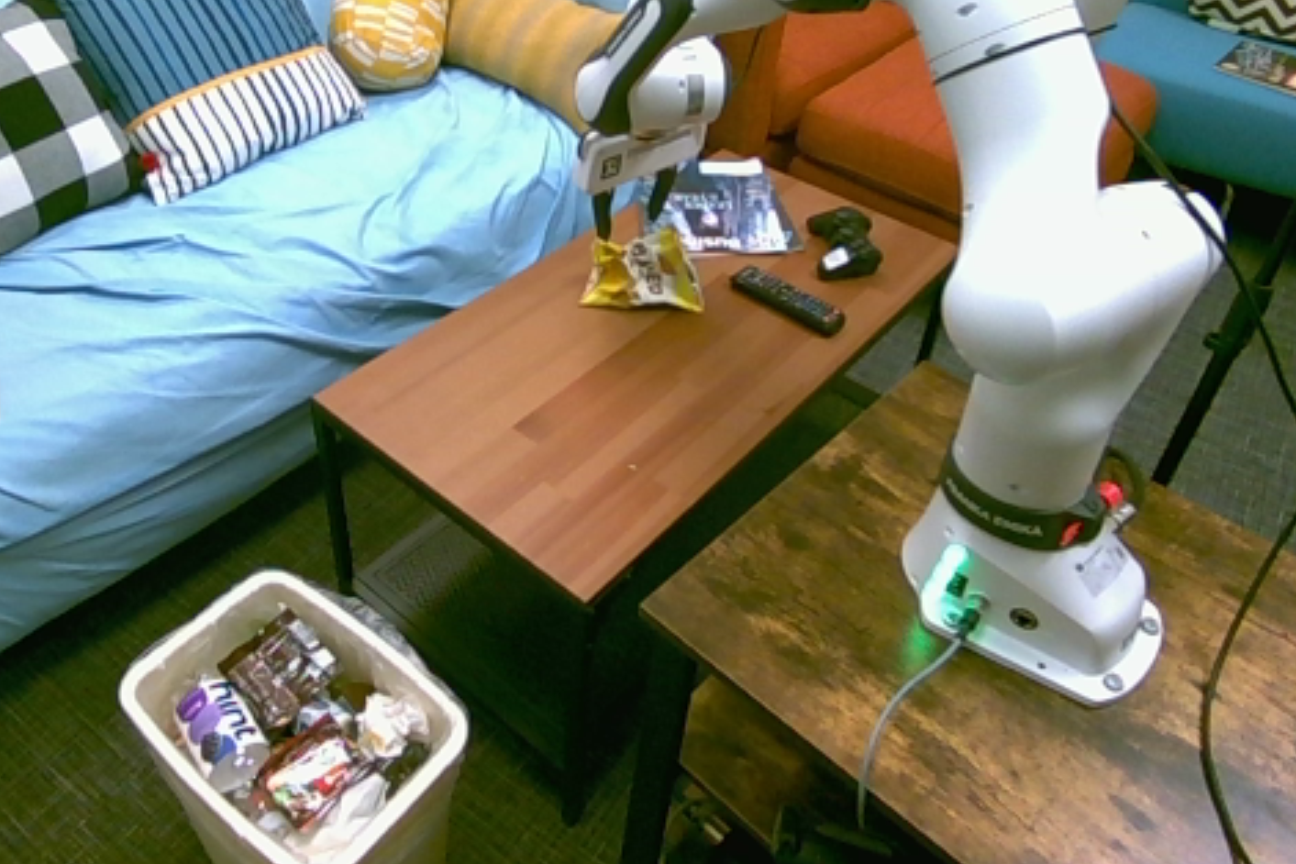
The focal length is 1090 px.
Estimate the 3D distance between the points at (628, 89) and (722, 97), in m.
0.132
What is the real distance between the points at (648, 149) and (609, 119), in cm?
20.8
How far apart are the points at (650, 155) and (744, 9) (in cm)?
38.2
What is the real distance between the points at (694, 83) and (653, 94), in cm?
5.2
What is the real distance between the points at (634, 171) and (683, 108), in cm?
19.5
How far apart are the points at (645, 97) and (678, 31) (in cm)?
12.8
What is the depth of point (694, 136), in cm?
143.4
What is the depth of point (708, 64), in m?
1.218
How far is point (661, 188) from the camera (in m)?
1.472
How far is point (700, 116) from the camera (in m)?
1.238
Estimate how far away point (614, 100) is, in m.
1.178
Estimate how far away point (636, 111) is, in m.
1.194
